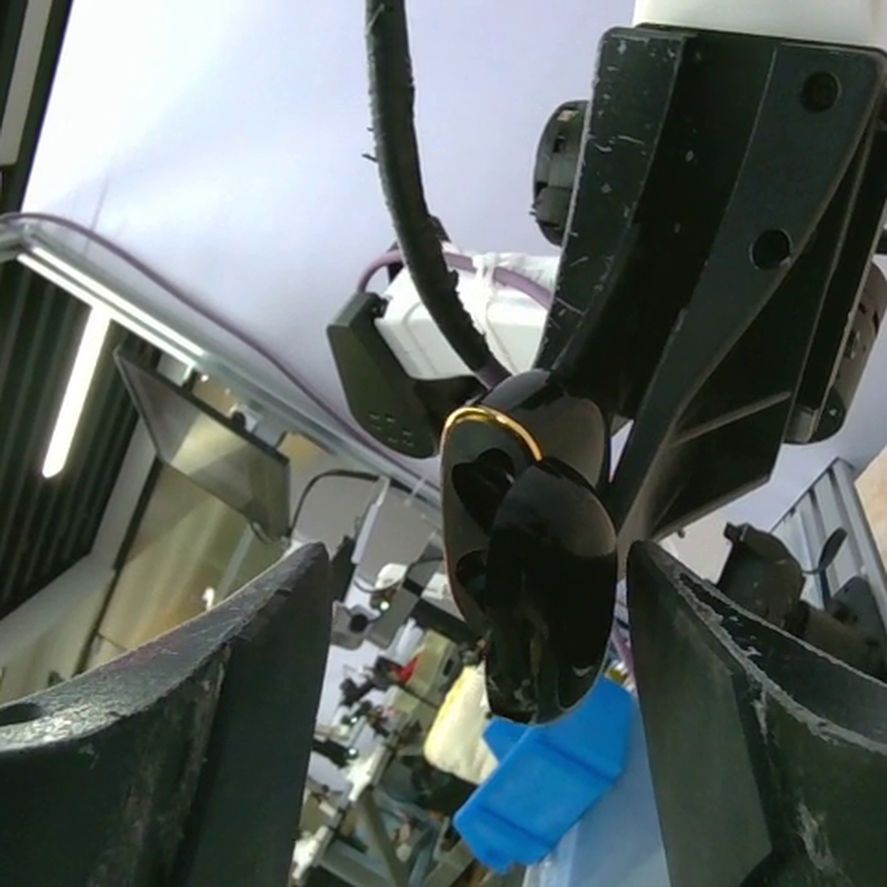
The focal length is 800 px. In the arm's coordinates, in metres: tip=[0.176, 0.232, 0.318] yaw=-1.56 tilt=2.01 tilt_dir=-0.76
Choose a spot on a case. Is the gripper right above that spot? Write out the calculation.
Case: pixel (540, 566)
Spot straight below the gripper: (479, 559)
Gap right in the picture ~ 0.008 m
Gap up in the picture ~ -0.025 m
Picture right, in the arm's axes = (cos(yaw), sin(yaw)) = (cos(-1.56), sin(-1.56)) = (0.011, -1.000)
Picture up, in the arm's axes = (-sin(yaw), cos(yaw)) = (1.000, 0.011)
Move = gap right * picture right + gap up * picture up = 0.008 * (0.011, -1.000) + (-0.025) * (1.000, 0.011) = (-0.025, -0.008) m
Goal = tip + move = (0.176, 0.232) + (-0.025, -0.008) = (0.151, 0.224) m
Length of the move = sqrt((-0.025)**2 + (-0.008)**2) = 0.026 m
Lined up (within 0.02 m)? 0.026 >= 0.02, so no
